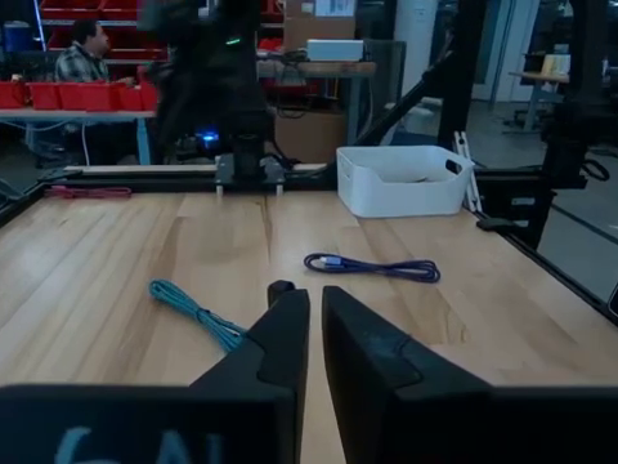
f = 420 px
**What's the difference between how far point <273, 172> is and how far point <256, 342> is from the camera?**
roughly 70.1 cm

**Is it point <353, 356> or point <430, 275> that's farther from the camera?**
point <430, 275>

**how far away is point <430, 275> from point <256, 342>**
roughly 44.4 cm

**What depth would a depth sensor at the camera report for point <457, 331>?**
roughly 40.0 cm

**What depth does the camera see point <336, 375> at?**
roughly 9.1 cm

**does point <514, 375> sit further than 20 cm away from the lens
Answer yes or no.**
yes

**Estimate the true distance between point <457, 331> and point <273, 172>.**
roughly 47.3 cm

